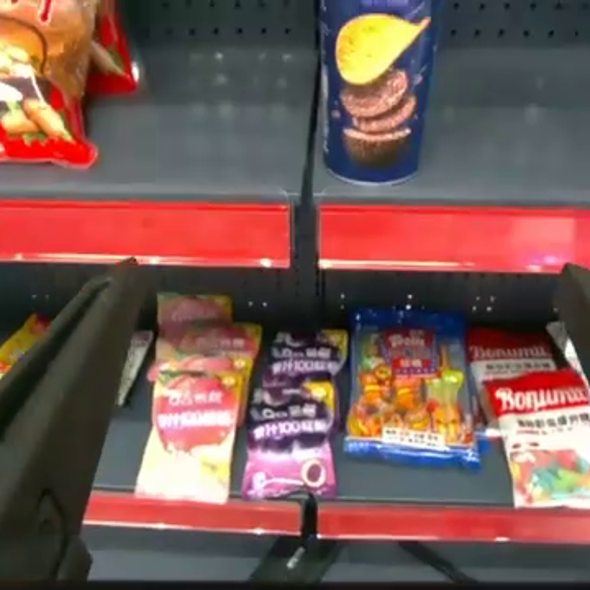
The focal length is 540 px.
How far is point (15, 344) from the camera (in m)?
0.781
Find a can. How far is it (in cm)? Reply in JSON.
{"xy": [376, 31], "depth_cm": 29.2}
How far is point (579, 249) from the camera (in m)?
0.336
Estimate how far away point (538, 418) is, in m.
0.656
